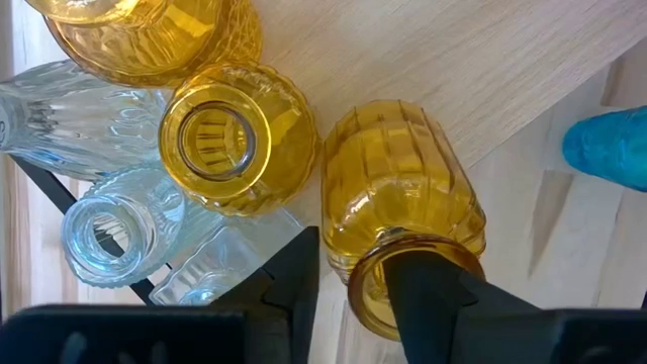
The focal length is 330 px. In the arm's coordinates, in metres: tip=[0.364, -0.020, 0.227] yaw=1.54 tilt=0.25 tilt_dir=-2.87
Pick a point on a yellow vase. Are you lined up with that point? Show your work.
Yellow vase: pixel (399, 218)
Spot straight below the gripper: (355, 241)
Offset right in the image ~ 0.014 m
Offset up in the image ~ 0.010 m
Image right, in the arm's axes = (cos(yaw), sin(yaw)) = (cos(1.54), sin(1.54)) = (0.031, 1.000)
Image up, in the arm's axes = (-sin(yaw), cos(yaw)) = (-1.000, 0.031)
Move = offset right * image right + offset up * image up = 0.014 * (0.031, 1.000) + 0.010 * (-1.000, 0.031) = (-0.010, 0.014) m
New position = tip + move = (0.364, -0.020) + (-0.010, 0.014) = (0.354, -0.006) m
Distance to move = sqrt((-0.010)**2 + 0.014**2) = 0.017 m
Lined up (within 0.02 m)? 0.017 < 0.02, so yes
